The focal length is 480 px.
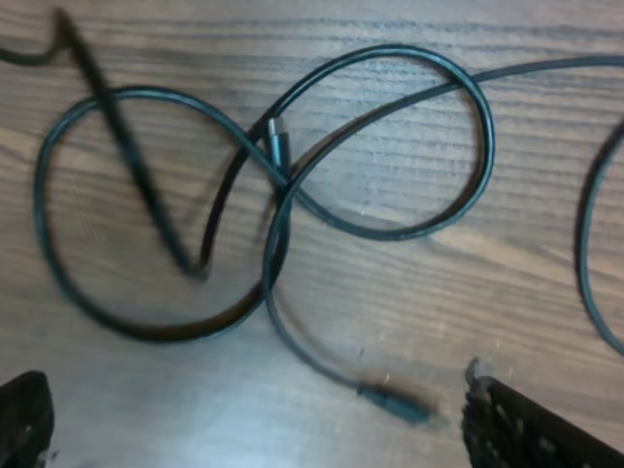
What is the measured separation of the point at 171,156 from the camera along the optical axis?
221 millimetres

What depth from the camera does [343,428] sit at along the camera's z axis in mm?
258

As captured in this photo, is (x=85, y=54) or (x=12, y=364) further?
(x=12, y=364)

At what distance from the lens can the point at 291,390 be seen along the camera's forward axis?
0.250m

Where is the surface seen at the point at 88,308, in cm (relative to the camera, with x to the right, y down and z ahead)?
(-11.1, 3.7, 22.9)

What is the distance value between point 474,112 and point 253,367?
165 mm

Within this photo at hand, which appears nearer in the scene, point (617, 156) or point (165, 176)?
point (165, 176)

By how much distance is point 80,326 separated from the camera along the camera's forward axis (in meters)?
0.230

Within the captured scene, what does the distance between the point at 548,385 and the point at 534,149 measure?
0.410 feet

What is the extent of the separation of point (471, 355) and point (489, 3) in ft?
0.561

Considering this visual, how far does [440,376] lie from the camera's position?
0.259 metres

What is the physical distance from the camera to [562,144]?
24.3 cm

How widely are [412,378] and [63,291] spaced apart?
18.2 centimetres

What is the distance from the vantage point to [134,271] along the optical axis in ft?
0.749

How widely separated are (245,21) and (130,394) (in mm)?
191

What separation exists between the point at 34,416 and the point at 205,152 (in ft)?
0.510

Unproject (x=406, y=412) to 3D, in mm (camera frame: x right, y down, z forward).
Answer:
(48, 92, 254)

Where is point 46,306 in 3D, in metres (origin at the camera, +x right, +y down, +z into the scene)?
(-0.131, 0.036, 0.226)

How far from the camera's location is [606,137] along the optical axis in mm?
245

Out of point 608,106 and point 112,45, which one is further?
point 608,106

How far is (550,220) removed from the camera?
250 millimetres
